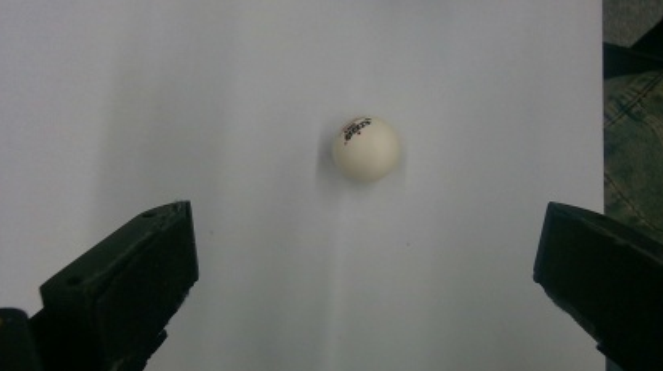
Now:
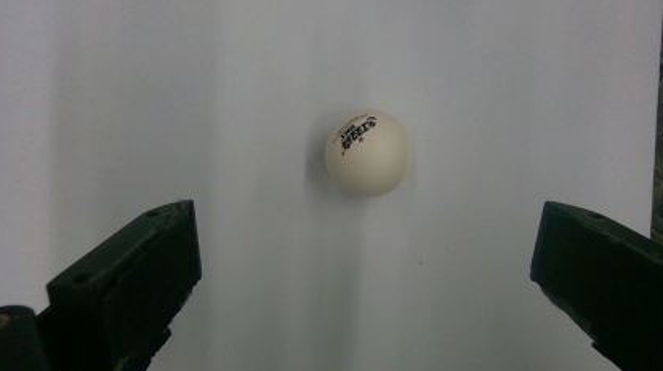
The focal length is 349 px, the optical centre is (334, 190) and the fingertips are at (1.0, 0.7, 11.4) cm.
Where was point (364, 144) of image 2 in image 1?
[362, 137]
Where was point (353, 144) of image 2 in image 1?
[353, 136]
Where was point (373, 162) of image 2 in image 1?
[370, 150]
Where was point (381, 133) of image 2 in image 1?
[376, 130]
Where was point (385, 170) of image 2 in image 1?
[378, 157]
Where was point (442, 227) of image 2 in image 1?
[429, 216]
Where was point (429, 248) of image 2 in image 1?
[419, 233]
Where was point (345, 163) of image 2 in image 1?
[346, 151]
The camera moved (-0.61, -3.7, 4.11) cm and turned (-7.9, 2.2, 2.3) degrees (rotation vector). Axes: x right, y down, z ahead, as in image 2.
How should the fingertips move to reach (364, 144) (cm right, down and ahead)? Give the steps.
Match in image 1: (362, 137)
Lens distortion: small
With the camera's turn undone = (362, 137) rotated by (7.9, -2.2, -2.3) degrees = (346, 86)
Disparity in y = 86 - 144 = -58 px
Pixels from centre = 86 - 190 = -104 px
Depth = (focal length * move down - pixels from centre * move ahead) / disparity = (349 * (-3.7) - (-104) * 4.11) / (-58) = (-1291.3 - (-427.44)) / (-58) = -863.86 / (-58) = 14.9 cm
Right of the camera = (x - centre x) * depth / focal length = (364 - 334) * 14.9 / 349 = 1.3 cm
Down from the camera = (y - centre y) * depth / focal length = (144 - 190) * 14.9 / 349 = -2.0 cm
Offset = (right, down, depth) - fingertips = (1.3, -2.0, 14.9) - (1.0, 0.7, 11.4) = (0.3, -2.7, 3.5) cm
If I closed now, would that point be between the fingertips? no
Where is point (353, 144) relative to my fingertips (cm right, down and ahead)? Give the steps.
Match in image 1: (353, 136)
Lens distortion: small
With the camera's turn undone = (353, 136) rotated by (7.9, -2.2, -2.3) degrees = (337, 85)
Disparity in y = 85 - 144 = -59 px
Pixels from centre = 85 - 190 = -105 px
Depth = (focal length * move down - pixels from centre * move ahead) / disparity = (349 * (-3.7) - (-105) * 4.11) / (-59) = (-1291.3 - (-431.55)) / (-59) = -859.75 / (-59) = 14.6 cm
Right of the camera = (x - centre x) * depth / focal length = (353 - 334) * 14.6 / 349 = 0.8 cm
Down from the camera = (y - centre y) * depth / focal length = (144 - 190) * 14.6 / 349 = -1.9 cm
Offset = (right, down, depth) - fingertips = (0.8, -1.9, 14.6) - (1.0, 0.7, 11.4) = (-0.2, -2.6, 3.2) cm
If I closed now, would that point be between the fingertips? no
